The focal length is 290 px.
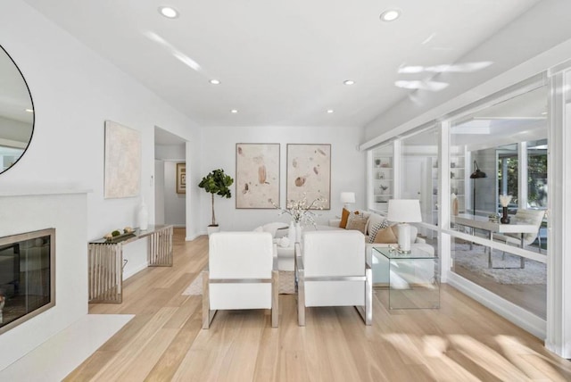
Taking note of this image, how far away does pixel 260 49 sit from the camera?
120 inches

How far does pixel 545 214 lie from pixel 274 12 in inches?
109

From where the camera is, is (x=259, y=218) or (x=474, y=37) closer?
(x=474, y=37)

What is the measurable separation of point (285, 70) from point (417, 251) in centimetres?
266

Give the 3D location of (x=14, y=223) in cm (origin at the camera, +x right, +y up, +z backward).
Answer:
(-197, -24, -209)

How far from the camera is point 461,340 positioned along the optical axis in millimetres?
2342

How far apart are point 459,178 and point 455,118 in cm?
74

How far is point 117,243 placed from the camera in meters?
3.07

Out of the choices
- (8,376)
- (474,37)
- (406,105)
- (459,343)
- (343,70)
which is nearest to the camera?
(8,376)

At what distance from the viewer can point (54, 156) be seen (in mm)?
2656

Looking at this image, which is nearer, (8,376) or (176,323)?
(8,376)

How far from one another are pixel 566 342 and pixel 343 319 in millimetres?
1630

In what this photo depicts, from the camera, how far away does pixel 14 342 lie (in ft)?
6.78

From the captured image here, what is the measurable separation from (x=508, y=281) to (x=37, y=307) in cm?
424

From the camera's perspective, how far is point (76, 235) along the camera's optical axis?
271 cm

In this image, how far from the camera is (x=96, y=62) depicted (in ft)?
10.5

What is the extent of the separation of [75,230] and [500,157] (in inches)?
165

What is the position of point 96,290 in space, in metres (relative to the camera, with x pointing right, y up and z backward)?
(-2.03, -1.07, -3.09)

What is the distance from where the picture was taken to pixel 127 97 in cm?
380

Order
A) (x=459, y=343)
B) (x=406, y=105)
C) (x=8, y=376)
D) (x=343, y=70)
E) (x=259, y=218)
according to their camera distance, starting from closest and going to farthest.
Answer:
(x=8, y=376), (x=459, y=343), (x=343, y=70), (x=406, y=105), (x=259, y=218)

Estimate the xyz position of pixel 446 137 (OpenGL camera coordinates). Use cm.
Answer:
(212, 71, -377)

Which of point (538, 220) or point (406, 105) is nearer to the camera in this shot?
point (538, 220)

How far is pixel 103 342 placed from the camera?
233 cm
